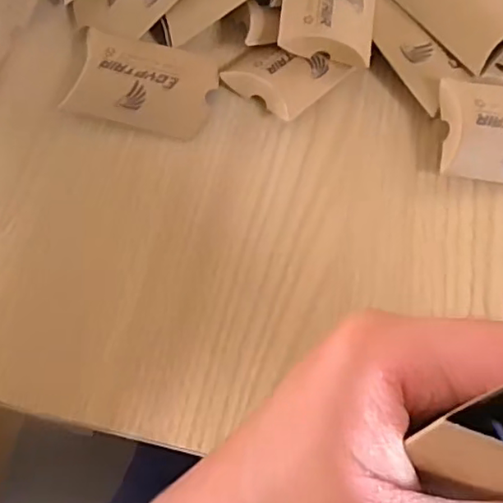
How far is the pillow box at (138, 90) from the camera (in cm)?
34.8
